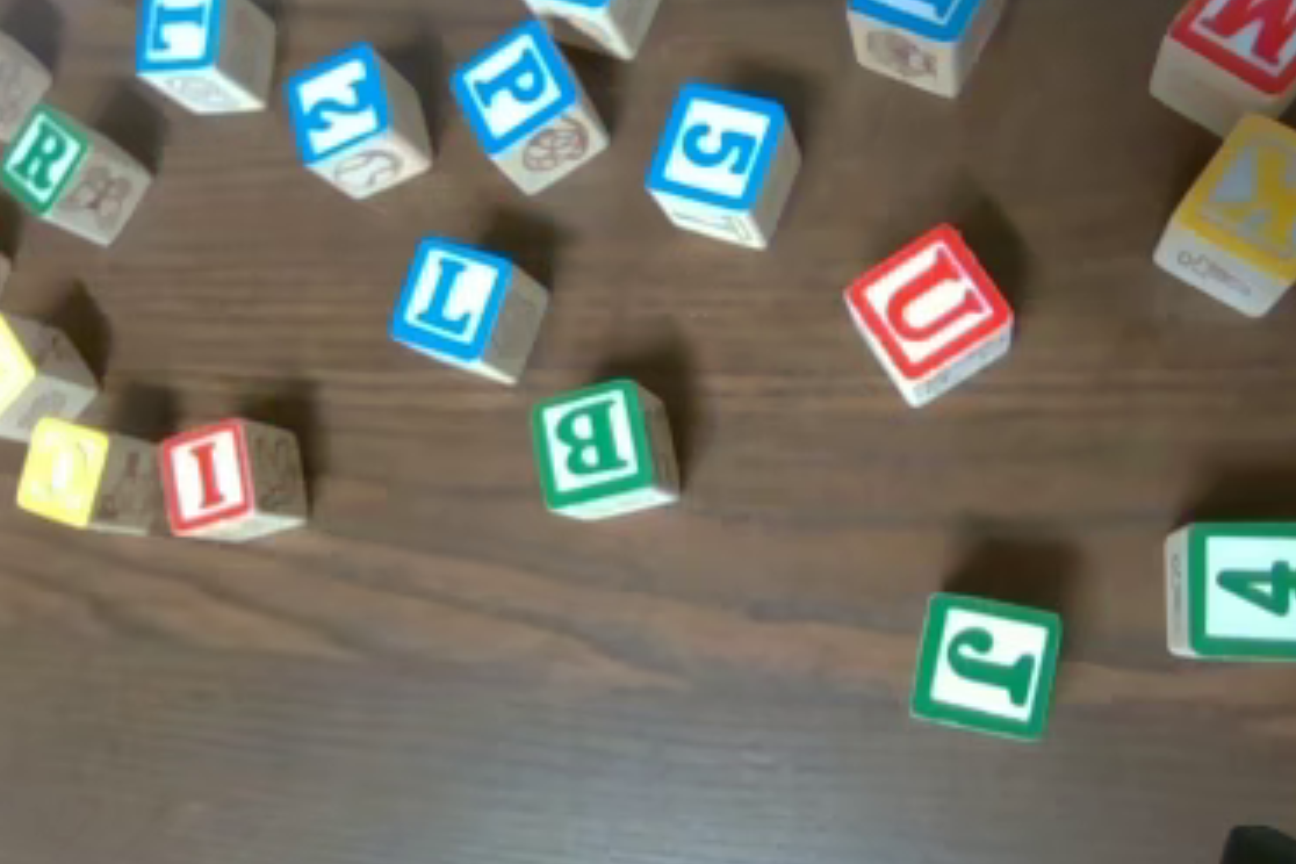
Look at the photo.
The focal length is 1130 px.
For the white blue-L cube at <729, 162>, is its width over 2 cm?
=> yep
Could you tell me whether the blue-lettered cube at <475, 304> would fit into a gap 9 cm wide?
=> yep
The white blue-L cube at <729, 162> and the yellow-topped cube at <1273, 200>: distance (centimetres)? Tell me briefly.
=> 13 cm or so.
